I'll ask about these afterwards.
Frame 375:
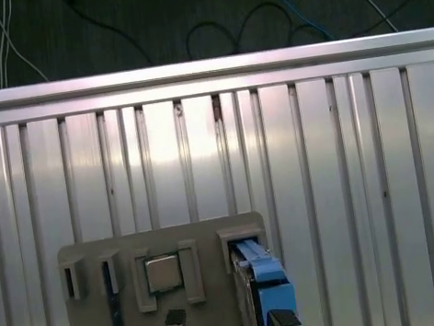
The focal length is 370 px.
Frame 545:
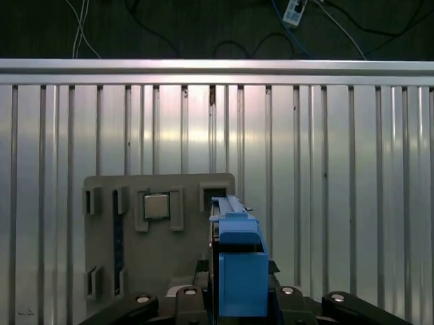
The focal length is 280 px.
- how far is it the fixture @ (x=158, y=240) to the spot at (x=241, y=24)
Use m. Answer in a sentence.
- From the fixture @ (x=158, y=240) to the spot at (x=241, y=24) it is 1.148 meters.
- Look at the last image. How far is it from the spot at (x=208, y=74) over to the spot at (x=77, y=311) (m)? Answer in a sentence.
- The distance separating the spot at (x=208, y=74) and the spot at (x=77, y=311) is roughly 0.381 meters.
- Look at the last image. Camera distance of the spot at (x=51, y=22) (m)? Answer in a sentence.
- Along the camera's viewing axis, the spot at (x=51, y=22) is 1.245 meters out.
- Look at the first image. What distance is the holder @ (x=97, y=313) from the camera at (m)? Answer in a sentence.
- From the lens, the holder @ (x=97, y=313) is about 0.347 meters away.
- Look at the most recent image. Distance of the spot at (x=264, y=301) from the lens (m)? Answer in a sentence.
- The spot at (x=264, y=301) sits 0.114 meters from the camera.
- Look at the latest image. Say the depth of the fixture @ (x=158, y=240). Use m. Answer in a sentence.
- The depth at the fixture @ (x=158, y=240) is 0.378 meters.
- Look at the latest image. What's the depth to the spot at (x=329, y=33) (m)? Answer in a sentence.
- From where the picture was taken, the spot at (x=329, y=33) is about 1.260 meters away.
